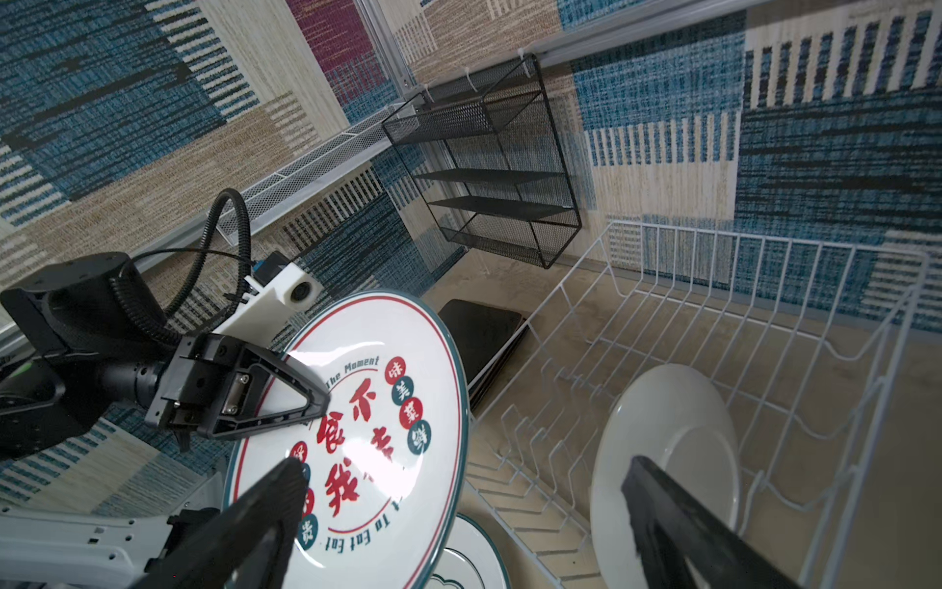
1. Are my fingertips within 20 cm of the round white plate at 380,455? True or false?
true
